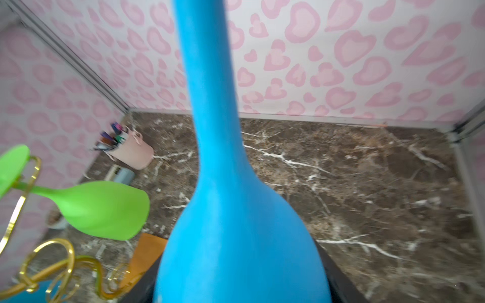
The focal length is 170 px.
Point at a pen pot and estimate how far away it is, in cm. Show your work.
Position in the image: (134, 152)
Opposite edges: (122, 142), (146, 166)
Span in pixels = √((146 - 122)² + (166 - 142)²) = 34 px
Actual span ≈ 10.9 cm
Distance = focal length · actual span / span in pixels = 170 · 10.9 / 34 = 54.5 cm
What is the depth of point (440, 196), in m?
0.357
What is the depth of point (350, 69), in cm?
40.2
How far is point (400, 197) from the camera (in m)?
0.373
